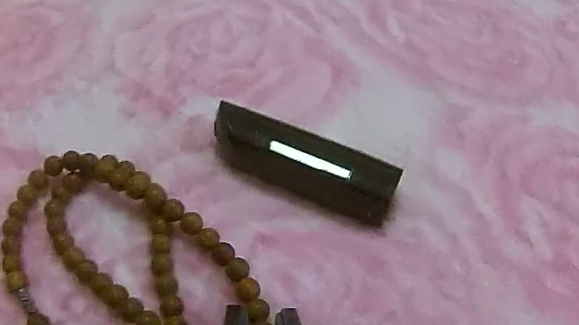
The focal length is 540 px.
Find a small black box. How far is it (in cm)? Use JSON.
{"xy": [309, 162], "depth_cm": 18.9}
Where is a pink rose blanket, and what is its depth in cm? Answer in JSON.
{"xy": [480, 16], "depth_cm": 28.4}
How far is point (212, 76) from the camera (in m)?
0.240
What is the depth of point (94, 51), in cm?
25.0
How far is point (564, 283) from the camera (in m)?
0.173
